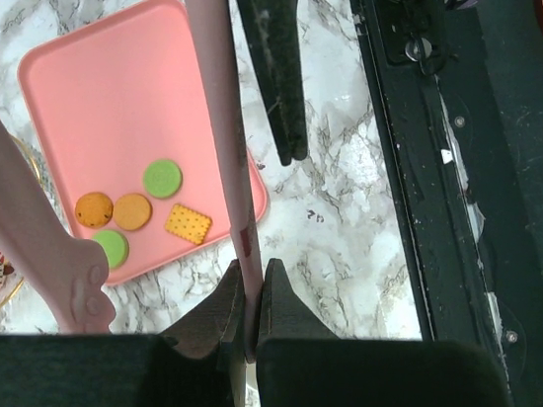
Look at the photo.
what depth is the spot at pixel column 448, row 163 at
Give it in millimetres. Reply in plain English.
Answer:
From the viewpoint of this photo, the spot at pixel column 448, row 163 is 434 mm away.
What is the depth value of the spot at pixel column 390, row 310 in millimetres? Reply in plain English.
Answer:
Looking through the camera, the spot at pixel column 390, row 310 is about 411 mm away.
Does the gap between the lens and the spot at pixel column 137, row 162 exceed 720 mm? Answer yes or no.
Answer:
No.
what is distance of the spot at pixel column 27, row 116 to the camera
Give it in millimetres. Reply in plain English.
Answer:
From the viewpoint of this photo, the spot at pixel column 27, row 116 is 477 mm away.
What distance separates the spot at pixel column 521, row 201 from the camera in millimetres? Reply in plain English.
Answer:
The image puts the spot at pixel column 521, row 201 at a depth of 421 mm.
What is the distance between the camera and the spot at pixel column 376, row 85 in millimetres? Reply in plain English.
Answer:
As far as I can tell, the spot at pixel column 376, row 85 is 456 mm from the camera.
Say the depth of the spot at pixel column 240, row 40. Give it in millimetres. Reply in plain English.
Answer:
Looking through the camera, the spot at pixel column 240, row 40 is about 477 mm away.
